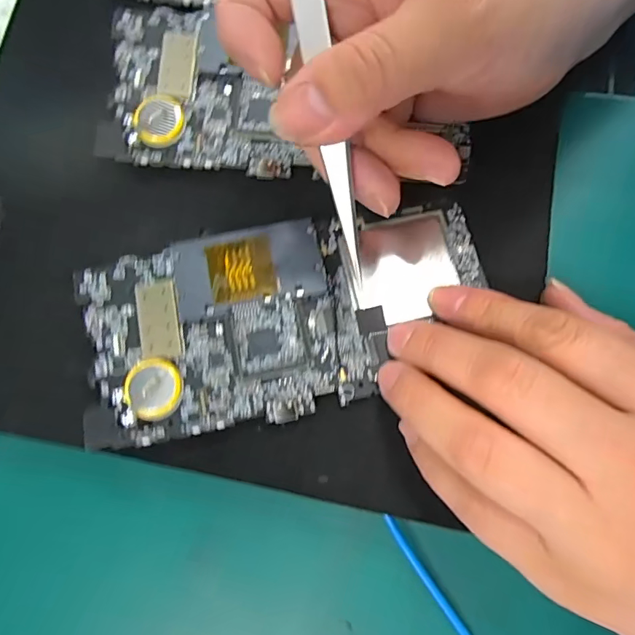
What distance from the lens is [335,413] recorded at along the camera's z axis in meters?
0.173

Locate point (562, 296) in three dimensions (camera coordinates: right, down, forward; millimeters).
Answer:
(89, -8, 170)

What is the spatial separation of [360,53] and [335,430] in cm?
12.2

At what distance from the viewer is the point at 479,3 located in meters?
0.122

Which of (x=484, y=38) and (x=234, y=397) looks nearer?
(x=484, y=38)

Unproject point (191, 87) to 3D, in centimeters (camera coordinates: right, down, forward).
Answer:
(-5.4, -9.8, 20.0)

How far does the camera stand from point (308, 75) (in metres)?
0.134

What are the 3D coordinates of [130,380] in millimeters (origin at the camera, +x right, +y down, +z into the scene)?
(-68, 23, 172)

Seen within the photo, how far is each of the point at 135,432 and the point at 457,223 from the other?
0.149 metres

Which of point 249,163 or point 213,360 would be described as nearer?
point 213,360

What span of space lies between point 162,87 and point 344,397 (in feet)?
0.495

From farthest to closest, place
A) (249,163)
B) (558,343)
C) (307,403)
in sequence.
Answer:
1. (249,163)
2. (307,403)
3. (558,343)

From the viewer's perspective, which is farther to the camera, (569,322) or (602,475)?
(569,322)

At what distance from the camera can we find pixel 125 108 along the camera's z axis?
19.9cm

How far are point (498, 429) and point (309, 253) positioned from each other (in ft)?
0.312

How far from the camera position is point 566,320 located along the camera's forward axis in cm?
14.3

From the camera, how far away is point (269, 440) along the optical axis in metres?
0.174

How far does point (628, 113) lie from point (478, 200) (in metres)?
0.087

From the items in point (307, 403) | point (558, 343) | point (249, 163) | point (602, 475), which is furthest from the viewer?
point (249, 163)

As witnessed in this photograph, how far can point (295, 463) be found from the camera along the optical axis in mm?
170

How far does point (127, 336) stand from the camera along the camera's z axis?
0.588 feet

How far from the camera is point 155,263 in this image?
0.187 metres

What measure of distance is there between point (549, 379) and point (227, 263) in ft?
0.394
